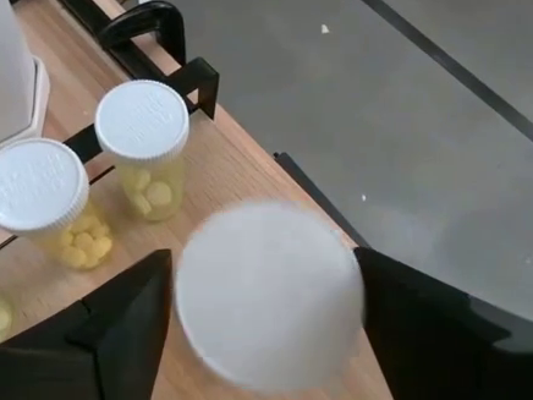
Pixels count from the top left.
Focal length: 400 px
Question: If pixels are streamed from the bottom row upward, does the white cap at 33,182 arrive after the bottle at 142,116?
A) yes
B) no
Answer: B

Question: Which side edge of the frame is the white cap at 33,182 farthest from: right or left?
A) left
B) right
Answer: B

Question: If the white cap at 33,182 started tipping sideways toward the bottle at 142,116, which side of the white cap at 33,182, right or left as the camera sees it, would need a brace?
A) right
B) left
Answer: A

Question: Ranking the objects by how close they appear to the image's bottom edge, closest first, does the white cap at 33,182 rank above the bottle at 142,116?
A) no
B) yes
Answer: B

